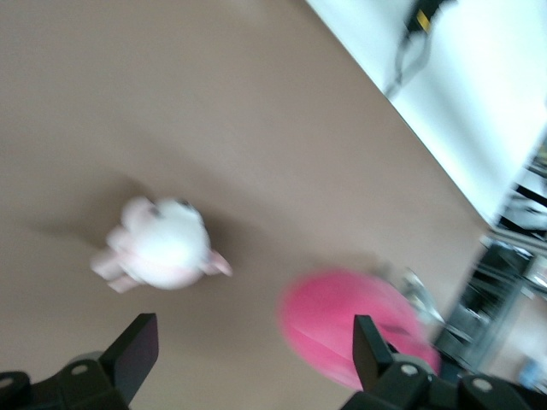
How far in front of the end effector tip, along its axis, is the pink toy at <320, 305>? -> Roughly 11.2 cm
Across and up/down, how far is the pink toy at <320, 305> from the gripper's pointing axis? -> Right by 4.7 cm and down by 2.9 cm
